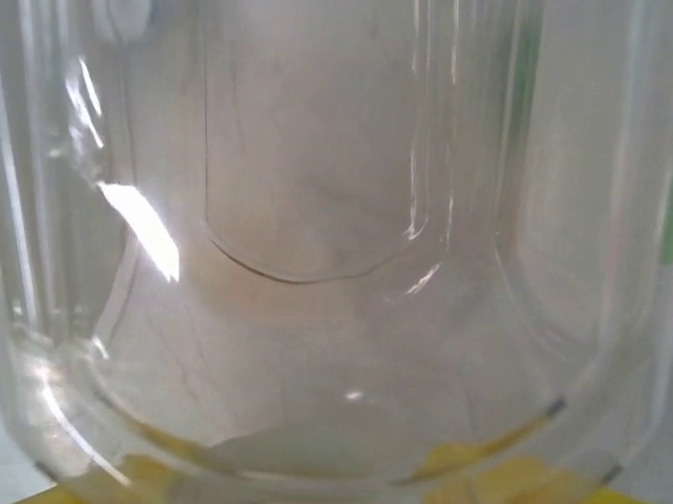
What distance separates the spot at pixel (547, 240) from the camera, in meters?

The depth of the spot at pixel (547, 240) is 0.160 meters.

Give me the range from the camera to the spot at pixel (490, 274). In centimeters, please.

The z-distance from the camera to the spot at pixel (490, 274) is 15.6 centimeters.

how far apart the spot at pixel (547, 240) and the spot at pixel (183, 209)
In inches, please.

The spot at pixel (547, 240) and the spot at pixel (183, 209) sit about 4.2 inches from each other.

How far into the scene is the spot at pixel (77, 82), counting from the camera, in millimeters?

The spot at pixel (77, 82) is at a depth of 137 millimeters.

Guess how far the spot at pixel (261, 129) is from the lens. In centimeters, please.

From the lens, the spot at pixel (261, 129) is about 14.6 centimeters away.

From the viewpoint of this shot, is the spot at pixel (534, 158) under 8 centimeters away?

No

